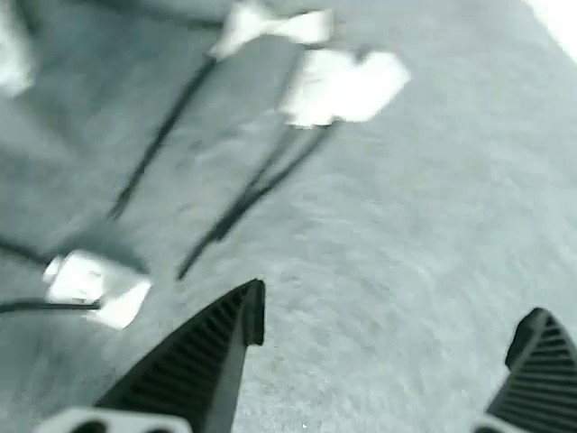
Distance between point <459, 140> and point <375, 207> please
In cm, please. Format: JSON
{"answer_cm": 10.0}
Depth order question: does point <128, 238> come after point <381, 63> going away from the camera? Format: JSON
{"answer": false}
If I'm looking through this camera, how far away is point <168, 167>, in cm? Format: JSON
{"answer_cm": 26.6}
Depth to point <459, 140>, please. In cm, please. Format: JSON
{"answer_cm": 34.3}
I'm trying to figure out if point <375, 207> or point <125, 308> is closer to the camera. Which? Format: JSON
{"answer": "point <125, 308>"}
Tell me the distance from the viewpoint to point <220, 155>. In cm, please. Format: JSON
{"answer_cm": 27.7}
